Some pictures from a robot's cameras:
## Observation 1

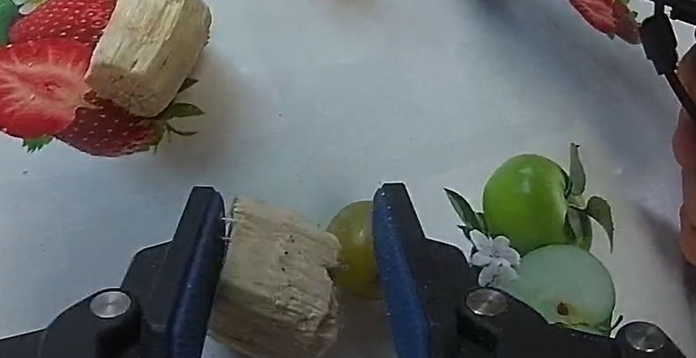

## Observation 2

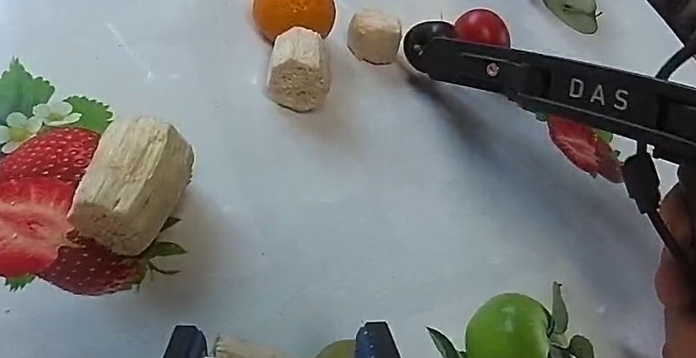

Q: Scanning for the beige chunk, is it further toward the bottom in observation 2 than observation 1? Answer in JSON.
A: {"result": "yes"}
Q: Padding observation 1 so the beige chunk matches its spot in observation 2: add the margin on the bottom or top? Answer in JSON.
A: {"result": "top"}
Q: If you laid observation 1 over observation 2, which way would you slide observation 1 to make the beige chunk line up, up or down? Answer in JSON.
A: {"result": "down"}
